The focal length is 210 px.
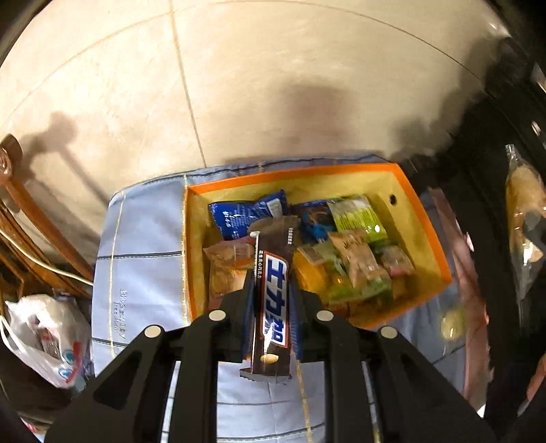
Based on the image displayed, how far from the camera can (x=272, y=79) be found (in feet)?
0.825

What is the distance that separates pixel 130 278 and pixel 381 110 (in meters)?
0.529

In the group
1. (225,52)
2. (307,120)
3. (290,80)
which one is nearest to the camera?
(225,52)

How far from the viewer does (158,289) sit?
28.4cm

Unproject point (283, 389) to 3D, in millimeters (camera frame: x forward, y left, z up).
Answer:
(218, -20, -220)

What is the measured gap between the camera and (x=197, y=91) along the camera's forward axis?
0.826 feet

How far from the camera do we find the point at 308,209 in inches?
12.33

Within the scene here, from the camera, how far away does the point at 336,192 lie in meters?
0.318

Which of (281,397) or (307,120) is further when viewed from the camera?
(307,120)

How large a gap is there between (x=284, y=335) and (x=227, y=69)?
0.310m

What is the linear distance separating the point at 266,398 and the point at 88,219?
649mm

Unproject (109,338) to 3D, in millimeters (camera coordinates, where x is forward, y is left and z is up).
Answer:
(233, 265, -187)

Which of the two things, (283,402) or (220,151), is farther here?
(220,151)

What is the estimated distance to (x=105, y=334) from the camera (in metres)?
0.235

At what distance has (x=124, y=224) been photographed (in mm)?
337

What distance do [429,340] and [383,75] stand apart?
0.448 m

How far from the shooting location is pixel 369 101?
0.284 metres

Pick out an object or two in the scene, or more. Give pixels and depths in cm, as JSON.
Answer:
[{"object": "orange box", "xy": [428, 232], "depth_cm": 24.1}, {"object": "brown chocolate bar", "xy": [273, 303], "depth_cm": 10.1}, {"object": "green packet", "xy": [358, 216], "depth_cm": 30.0}, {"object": "pale blue cloth", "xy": [137, 245], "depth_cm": 31.8}, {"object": "blue packet", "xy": [246, 213], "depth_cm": 26.6}]
